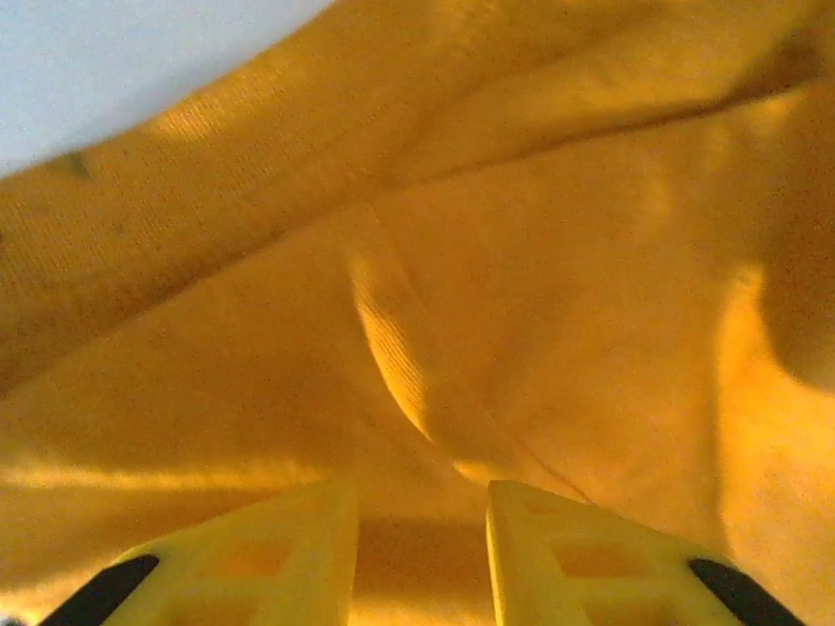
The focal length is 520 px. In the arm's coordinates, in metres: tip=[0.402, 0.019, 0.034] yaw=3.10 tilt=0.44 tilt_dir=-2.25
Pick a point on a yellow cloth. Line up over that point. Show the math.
Yellow cloth: at (457, 244)
Going straight down, the gripper lands at: (406, 477)
Error right in the picture ~ 0.012 m
Error up in the picture ~ 0.048 m
Picture right, in the arm's axes = (cos(yaw), sin(yaw)) = (cos(3.10), sin(3.10)) = (-0.999, 0.042)
Picture up, in the arm's axes = (-sin(yaw), cos(yaw)) = (-0.042, -0.999)
Move = error right * picture right + error up * picture up = 0.012 * (-0.999, 0.042) + 0.048 * (-0.042, -0.999) = (-0.014, -0.047) m
Goal = tip + move = (0.402, 0.019) + (-0.014, -0.047) = (0.388, -0.028) m
Distance to move = sqrt((-0.014)**2 + (-0.047)**2) = 0.049 m
Lined up before moving (within 0.02 m)? 0.049 >= 0.02, so no
